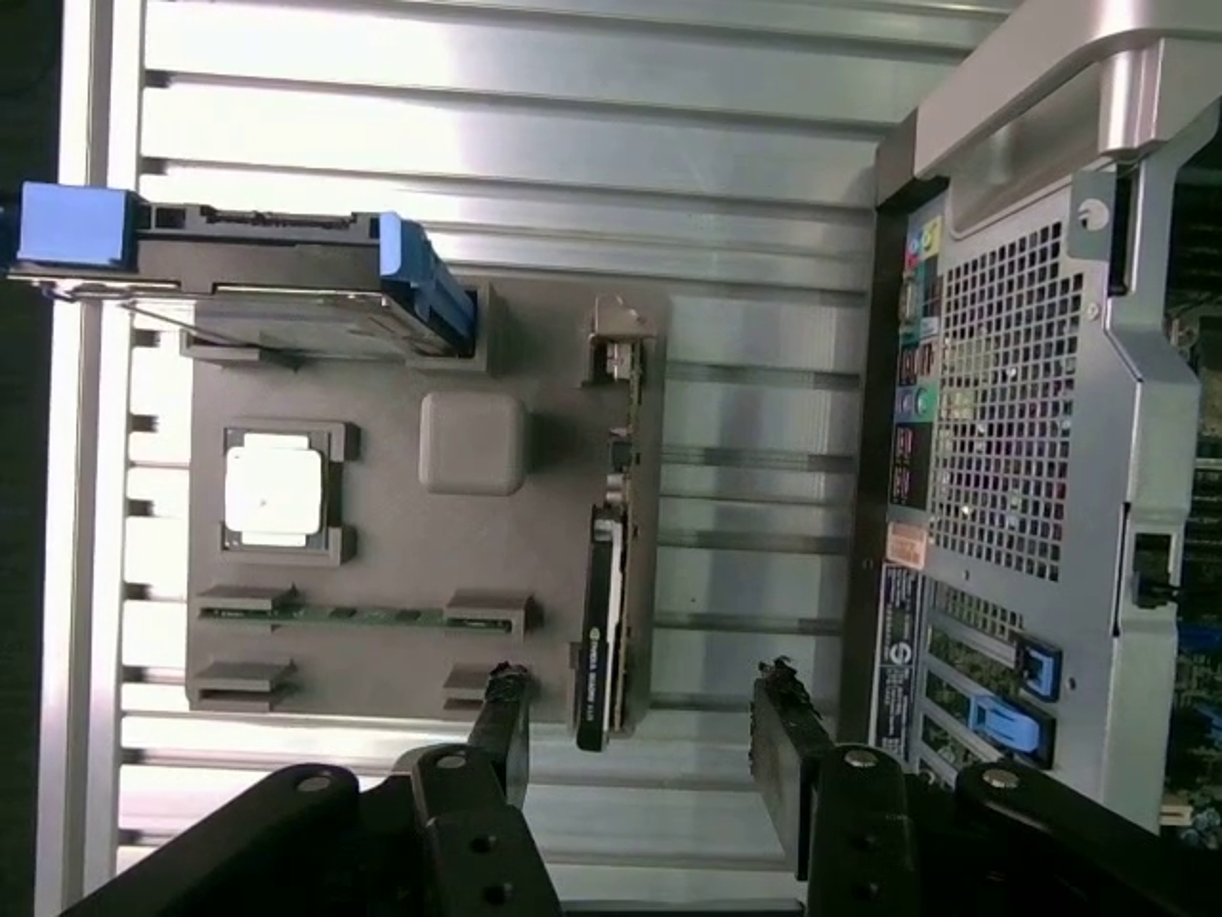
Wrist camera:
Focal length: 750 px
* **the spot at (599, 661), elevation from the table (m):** 0.078
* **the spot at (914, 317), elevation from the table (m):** 0.028
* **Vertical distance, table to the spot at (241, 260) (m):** 0.155
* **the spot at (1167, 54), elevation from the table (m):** 0.162
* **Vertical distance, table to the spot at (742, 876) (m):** 0.000
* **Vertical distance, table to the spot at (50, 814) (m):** 0.000
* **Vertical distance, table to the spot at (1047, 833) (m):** 0.273
